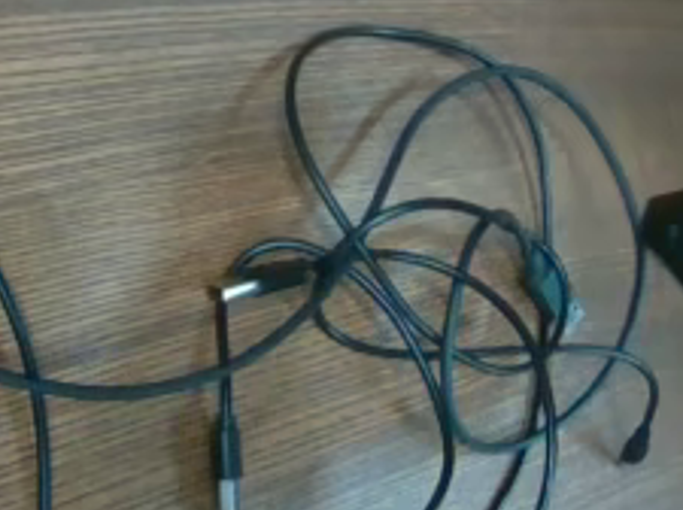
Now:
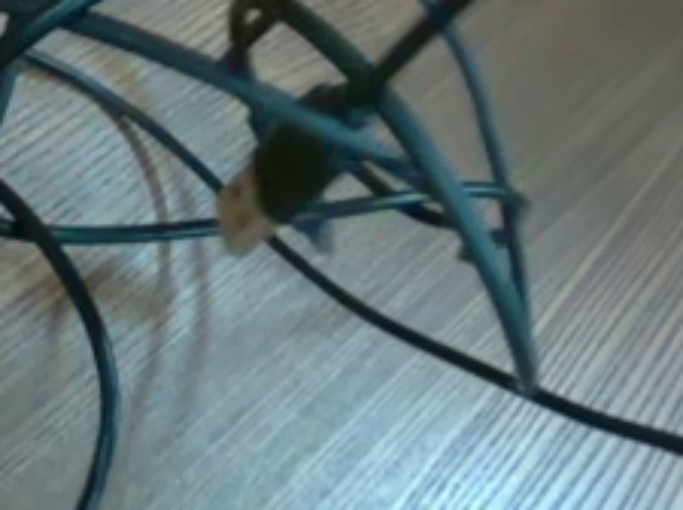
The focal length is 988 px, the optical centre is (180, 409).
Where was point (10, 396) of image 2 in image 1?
[379, 463]
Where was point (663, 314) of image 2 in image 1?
out of view
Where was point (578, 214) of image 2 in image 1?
out of view
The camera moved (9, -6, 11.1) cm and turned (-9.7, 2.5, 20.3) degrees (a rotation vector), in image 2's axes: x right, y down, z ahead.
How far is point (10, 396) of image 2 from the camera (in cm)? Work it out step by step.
Match in image 1: (379, 463)
Lens distortion: small
Without the rotation = (379, 463) rotated by (9.7, -2.5, -20.3) degrees = (314, 234)
Shift in x = 314 - 10 = 304 px
Pixels from centre = 314 - 180 = 134 px
Depth = (focal length * move right - pixels from centre * move ahead) / shift = (988 * 9 - 134 * 11.1) / 304 = (8892 - 1487.4) / 304 = 7404.6 / 304 = 24.4 cm
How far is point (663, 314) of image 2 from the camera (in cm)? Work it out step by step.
Match in image 1: out of view, so can't triangulate
Estimated depth ~ 41.6 cm
